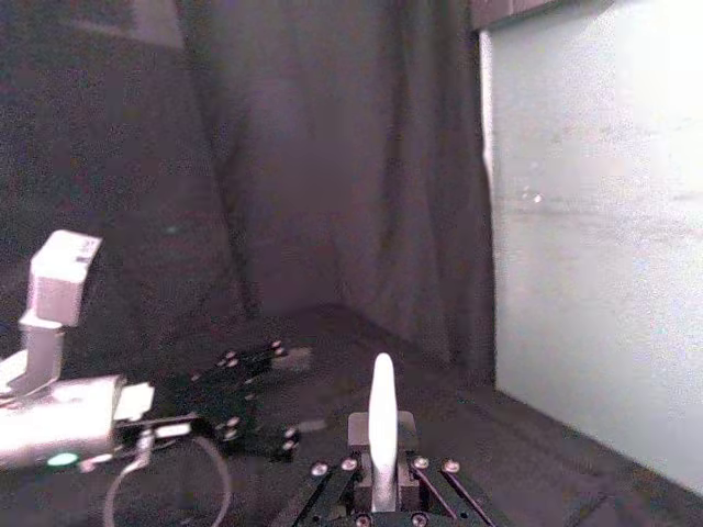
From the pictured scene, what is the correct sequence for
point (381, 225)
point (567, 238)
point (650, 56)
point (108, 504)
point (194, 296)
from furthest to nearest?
point (381, 225) → point (194, 296) → point (567, 238) → point (650, 56) → point (108, 504)

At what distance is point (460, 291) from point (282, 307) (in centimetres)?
35.3

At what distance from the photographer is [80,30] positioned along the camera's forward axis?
60.8 centimetres

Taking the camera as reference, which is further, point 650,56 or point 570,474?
point 650,56

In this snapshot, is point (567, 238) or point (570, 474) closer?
point (570, 474)

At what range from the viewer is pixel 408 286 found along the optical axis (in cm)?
87.3

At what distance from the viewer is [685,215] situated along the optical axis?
22.38 inches

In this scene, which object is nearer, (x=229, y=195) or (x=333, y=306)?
(x=229, y=195)

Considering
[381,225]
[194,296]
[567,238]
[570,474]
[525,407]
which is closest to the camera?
[570,474]

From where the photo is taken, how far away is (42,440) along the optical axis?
29.2 cm

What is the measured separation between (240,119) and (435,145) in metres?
0.352

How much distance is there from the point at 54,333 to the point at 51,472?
30.9 centimetres

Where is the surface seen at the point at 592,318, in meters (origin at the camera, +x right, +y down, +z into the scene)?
(0.401, 0.091, 0.713)

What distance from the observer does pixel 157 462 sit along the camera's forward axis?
0.453m

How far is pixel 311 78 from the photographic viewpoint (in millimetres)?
738

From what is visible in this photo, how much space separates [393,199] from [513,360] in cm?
41.0

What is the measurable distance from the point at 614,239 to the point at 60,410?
71.4 centimetres

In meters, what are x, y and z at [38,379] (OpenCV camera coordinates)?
(-0.204, 0.075, 0.280)

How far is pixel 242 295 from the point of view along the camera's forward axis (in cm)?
80.8

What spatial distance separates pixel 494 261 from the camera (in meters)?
0.840

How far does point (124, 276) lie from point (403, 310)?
518 mm

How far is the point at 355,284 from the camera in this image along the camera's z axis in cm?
86.8

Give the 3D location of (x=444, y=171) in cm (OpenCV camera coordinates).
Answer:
(17.5, -17.4, 81.3)
